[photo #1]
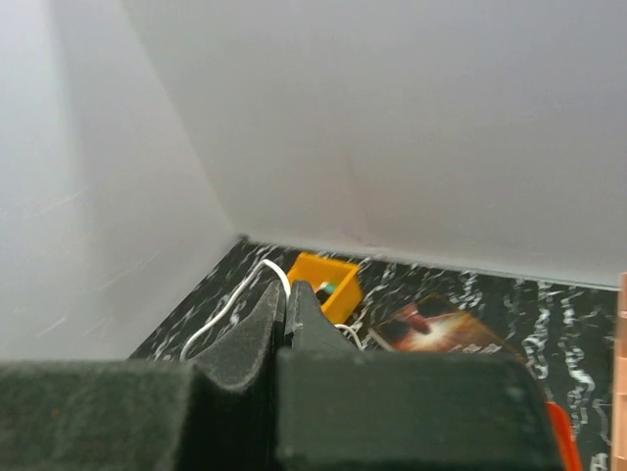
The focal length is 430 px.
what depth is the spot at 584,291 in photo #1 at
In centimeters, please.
67.5 cm
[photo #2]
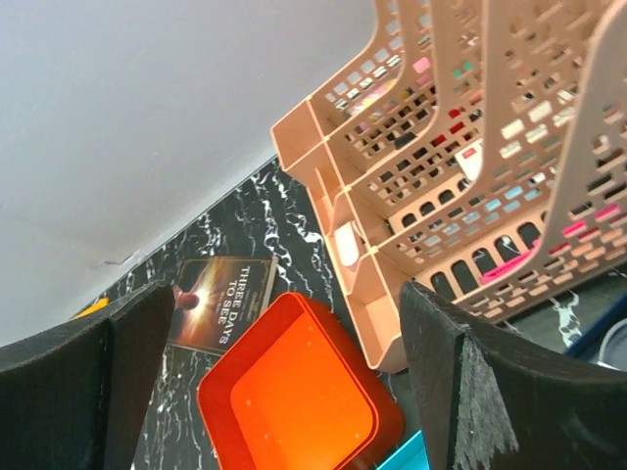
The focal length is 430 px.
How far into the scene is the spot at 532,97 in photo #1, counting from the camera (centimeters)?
58.7 cm
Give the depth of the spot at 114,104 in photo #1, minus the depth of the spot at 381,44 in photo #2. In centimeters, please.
34.8 cm
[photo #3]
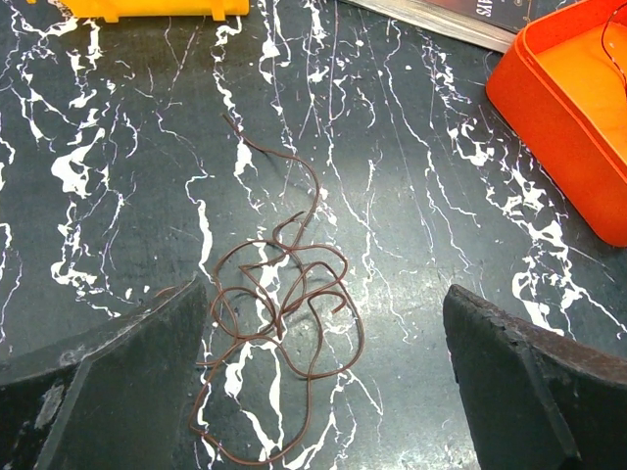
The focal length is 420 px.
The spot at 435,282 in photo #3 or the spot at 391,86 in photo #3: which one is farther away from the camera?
the spot at 391,86 in photo #3
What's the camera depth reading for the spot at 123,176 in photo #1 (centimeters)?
87.5 cm
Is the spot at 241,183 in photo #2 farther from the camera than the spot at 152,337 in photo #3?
yep
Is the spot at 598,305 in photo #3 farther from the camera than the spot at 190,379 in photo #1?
yep
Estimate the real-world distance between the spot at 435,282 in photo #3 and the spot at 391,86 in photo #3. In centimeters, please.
17.5 cm
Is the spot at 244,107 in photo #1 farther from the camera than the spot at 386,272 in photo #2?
yep
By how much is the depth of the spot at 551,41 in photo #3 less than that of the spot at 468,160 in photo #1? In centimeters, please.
32.0 cm
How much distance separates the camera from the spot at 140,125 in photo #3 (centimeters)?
33.4 cm
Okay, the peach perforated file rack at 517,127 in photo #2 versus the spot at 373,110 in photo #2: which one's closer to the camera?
the peach perforated file rack at 517,127 in photo #2
